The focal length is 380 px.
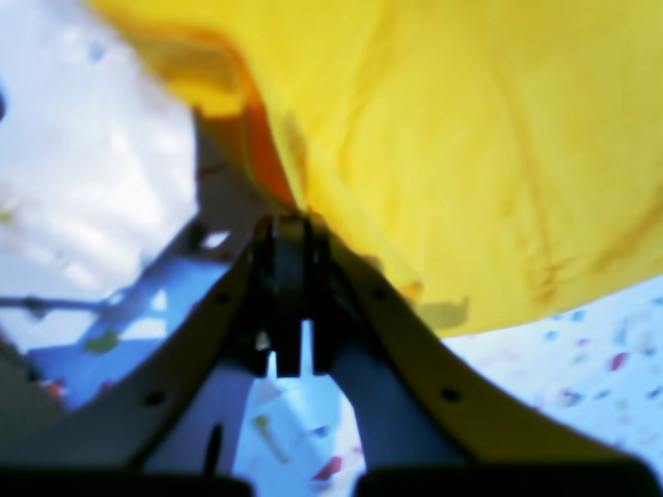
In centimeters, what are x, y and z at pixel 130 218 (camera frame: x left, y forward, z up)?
(6.7, 12.1, 1.0)

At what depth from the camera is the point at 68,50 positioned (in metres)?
0.105

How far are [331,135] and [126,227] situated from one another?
0.079 metres

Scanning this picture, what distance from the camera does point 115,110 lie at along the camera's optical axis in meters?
0.113

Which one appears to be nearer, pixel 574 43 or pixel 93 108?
pixel 93 108

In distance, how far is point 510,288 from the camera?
18.8 centimetres

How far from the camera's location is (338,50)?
0.137 metres

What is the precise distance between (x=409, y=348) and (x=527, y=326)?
0.159 metres

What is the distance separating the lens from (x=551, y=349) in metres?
0.210

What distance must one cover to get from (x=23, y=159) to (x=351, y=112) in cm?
10.9

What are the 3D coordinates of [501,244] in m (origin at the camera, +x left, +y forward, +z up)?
(-0.077, 0.181, 0.002)

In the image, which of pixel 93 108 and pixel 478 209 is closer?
pixel 93 108

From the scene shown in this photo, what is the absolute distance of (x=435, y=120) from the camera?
15.6cm

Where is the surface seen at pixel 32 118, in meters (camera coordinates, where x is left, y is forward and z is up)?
(0.090, 0.105, 0.039)

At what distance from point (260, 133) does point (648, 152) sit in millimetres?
198

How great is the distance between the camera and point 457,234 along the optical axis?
6.73 inches

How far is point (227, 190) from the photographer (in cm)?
13.1

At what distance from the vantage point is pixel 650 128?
7.90 inches

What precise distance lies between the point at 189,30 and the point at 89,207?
6.5cm

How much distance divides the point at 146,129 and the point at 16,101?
3.6cm

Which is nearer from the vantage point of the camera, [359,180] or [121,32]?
[121,32]
